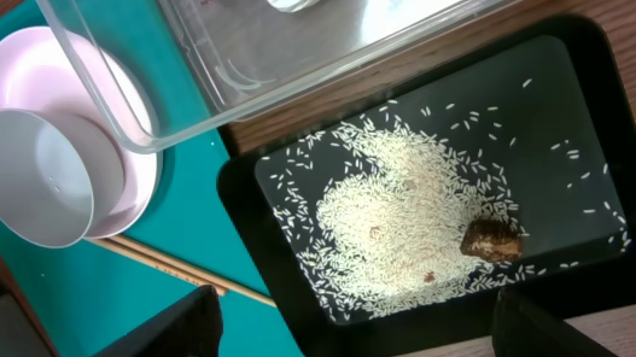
the black tray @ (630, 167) L/R of the fingertips: Right
forward TCP travel left to the black tray: 149 millimetres
